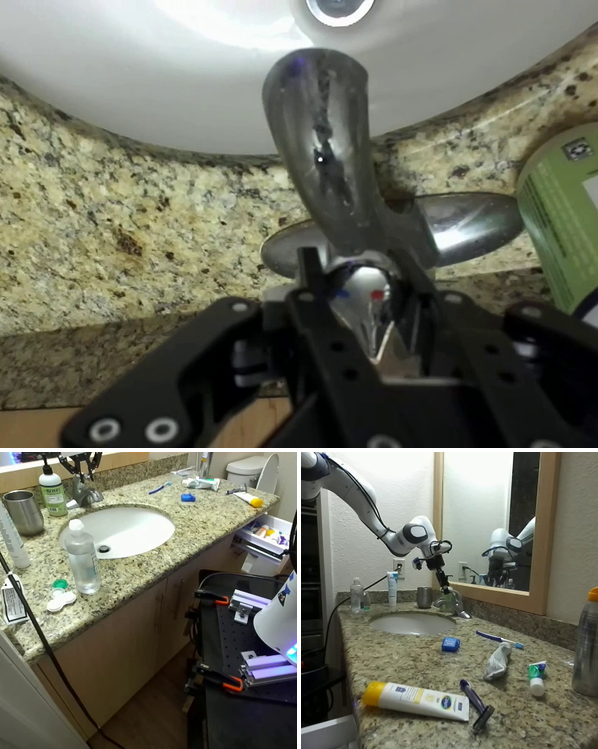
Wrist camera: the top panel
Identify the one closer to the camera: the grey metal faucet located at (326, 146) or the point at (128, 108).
the grey metal faucet located at (326, 146)
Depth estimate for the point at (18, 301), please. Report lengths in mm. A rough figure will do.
395 millimetres
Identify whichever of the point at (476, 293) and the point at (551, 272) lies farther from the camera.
the point at (476, 293)
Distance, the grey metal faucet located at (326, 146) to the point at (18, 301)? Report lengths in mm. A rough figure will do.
352 millimetres
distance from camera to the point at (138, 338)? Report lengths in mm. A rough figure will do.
371 millimetres
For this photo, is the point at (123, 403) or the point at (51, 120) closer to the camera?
the point at (123, 403)
